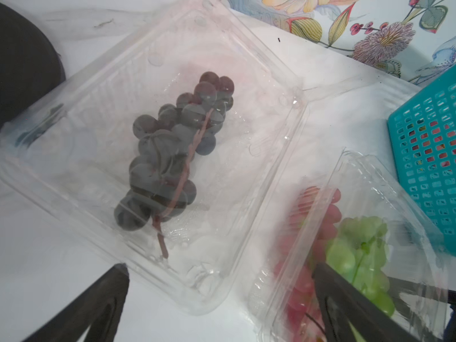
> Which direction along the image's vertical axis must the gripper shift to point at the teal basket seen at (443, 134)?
In the picture, up.
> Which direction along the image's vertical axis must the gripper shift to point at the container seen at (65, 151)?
In the picture, up.
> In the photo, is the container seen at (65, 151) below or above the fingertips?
The container seen at (65, 151) appears above the fingertips in the photo.
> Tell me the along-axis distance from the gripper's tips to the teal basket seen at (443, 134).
6.5 inches ahead.
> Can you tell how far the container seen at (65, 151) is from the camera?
That's 5.7 inches.
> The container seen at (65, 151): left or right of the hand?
Left.
